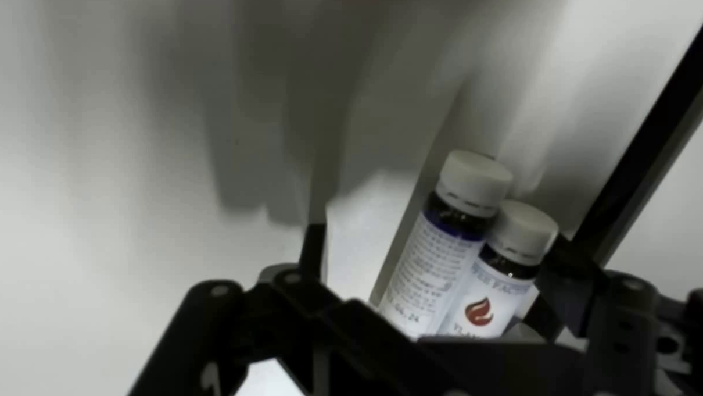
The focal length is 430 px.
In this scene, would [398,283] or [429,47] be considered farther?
[398,283]

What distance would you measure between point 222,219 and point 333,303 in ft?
0.241

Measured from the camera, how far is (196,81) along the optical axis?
0.134 metres

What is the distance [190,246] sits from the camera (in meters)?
0.163

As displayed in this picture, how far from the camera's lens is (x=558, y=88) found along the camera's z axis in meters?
0.138

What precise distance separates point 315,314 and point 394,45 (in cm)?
8.4

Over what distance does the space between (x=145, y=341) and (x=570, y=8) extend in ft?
0.664

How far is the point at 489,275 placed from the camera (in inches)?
5.77

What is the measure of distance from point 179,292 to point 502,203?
13.0 cm

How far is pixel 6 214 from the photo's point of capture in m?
0.154

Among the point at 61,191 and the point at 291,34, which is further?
the point at 61,191

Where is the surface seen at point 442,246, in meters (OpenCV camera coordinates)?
(0.030, 0.016, 0.140)

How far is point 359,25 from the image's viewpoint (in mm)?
128

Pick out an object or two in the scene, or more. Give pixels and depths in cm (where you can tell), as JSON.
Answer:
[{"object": "red flame", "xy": [479, 316], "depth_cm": 15.2}, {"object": "blue band", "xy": [451, 228]}]

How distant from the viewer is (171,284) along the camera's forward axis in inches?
6.71

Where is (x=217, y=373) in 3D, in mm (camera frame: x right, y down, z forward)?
(-27, 35, 86)

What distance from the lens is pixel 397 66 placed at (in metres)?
0.134
